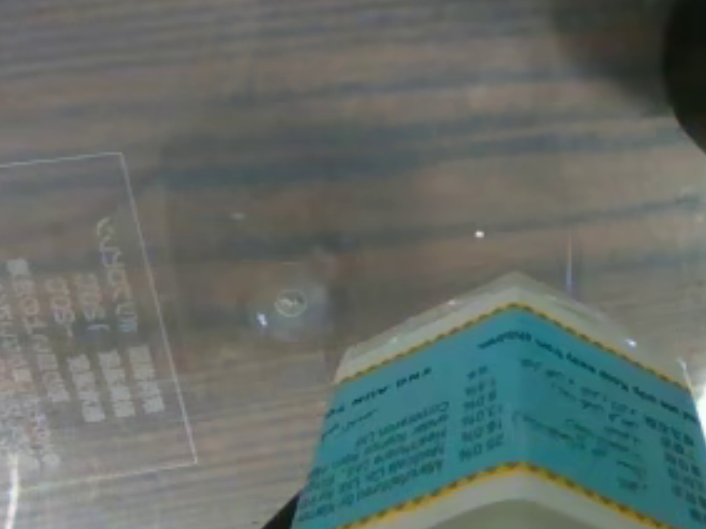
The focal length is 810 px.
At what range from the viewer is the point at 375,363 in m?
0.090

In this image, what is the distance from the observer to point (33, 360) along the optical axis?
126 mm

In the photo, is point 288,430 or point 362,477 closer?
point 362,477

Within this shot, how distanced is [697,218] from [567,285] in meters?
0.023

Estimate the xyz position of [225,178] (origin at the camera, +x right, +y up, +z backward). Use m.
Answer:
(-0.017, 0.012, -0.116)

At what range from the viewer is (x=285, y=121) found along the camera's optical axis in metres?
0.113

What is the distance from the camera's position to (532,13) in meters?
0.107

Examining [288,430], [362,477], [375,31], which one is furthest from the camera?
[288,430]

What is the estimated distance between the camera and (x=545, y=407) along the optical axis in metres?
0.072

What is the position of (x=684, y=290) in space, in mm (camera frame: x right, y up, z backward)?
(52, -4, -121)

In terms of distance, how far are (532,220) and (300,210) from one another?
0.033m

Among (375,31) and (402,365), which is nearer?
(402,365)

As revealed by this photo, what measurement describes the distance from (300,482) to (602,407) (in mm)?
69

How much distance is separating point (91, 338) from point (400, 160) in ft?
0.167

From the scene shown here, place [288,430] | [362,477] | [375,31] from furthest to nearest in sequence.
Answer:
[288,430], [375,31], [362,477]

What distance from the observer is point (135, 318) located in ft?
0.407

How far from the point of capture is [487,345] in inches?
3.17

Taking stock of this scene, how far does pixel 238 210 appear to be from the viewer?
11.8 cm

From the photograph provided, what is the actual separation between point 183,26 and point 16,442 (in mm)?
66

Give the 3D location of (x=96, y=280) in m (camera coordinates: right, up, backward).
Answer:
(-0.035, -0.002, -0.122)

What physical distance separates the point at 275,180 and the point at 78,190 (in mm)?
26

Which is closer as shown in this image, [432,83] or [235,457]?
[432,83]

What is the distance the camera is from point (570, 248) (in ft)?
0.390
